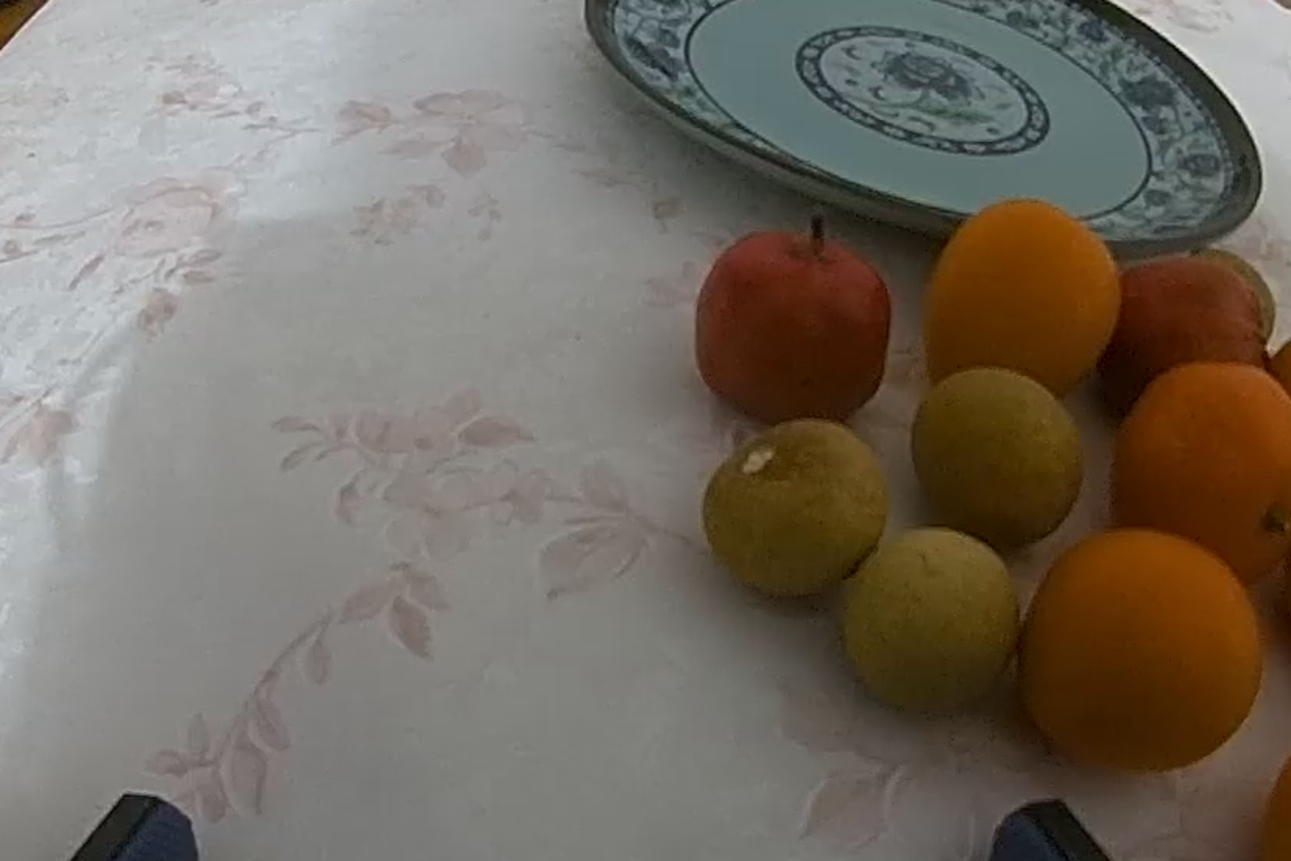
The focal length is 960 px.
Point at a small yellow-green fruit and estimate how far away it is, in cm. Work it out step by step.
Position in the image: (799, 501)
Edges: (732, 572), (862, 442)
Size in the image = sqrt((862 - 732)^2 + (572 - 442)^2) = 184 px
Actual size: about 2.5 cm
Depth = focal length * actual size / size in the image = 960 * 2.5 / 184 = 13.0 cm
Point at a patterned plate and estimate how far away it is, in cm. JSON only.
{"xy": [911, 78], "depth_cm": 21.7}
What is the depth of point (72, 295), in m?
0.176
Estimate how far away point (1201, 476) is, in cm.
11.5
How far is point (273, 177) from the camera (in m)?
0.197
